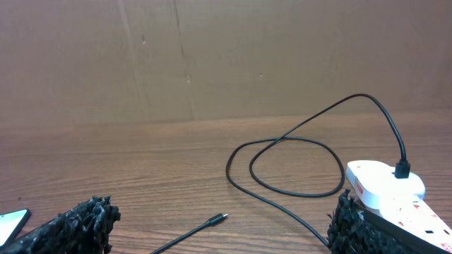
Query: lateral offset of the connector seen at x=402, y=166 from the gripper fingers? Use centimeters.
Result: right 22.0 centimeters
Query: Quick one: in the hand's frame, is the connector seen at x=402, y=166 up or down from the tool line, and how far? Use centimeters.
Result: down 9.0 centimeters
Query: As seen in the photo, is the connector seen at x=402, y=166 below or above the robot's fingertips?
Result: above
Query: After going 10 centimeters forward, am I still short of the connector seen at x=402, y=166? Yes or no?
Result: yes
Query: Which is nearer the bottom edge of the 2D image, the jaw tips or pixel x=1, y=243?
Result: pixel x=1, y=243
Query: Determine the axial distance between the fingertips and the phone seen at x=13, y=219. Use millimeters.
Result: 187 millimeters
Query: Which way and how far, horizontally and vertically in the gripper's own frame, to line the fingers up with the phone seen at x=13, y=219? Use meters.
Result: left 0.329 meters / down 0.208 meters
